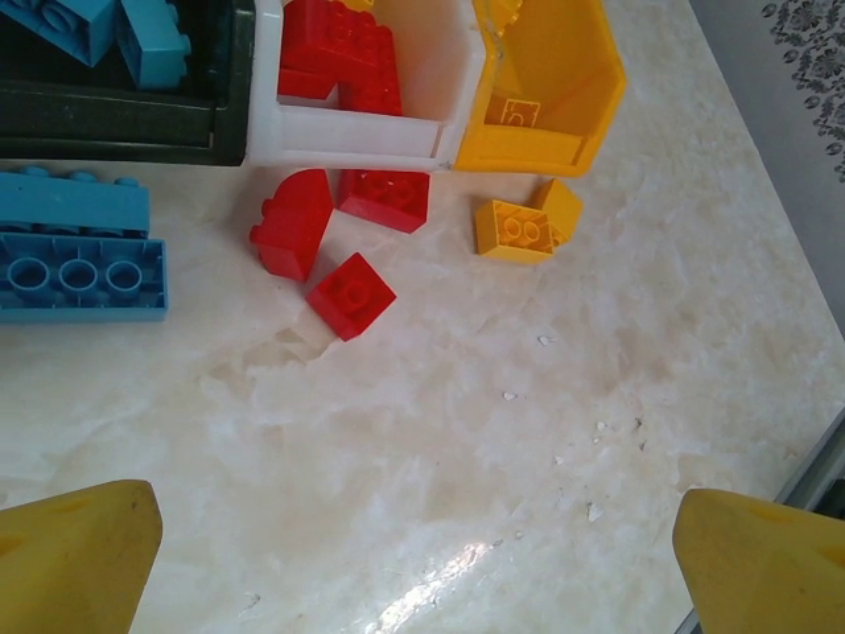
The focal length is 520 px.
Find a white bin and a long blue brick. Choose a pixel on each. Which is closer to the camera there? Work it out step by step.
White bin: pixel (300, 132), depth ~ 24.8 cm
Long blue brick: pixel (57, 278), depth ~ 20.3 cm
Compare the depths: 20.3 < 24.8
Closer to the camera: long blue brick
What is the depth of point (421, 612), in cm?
26.3
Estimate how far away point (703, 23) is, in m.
0.618
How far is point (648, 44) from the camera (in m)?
0.526
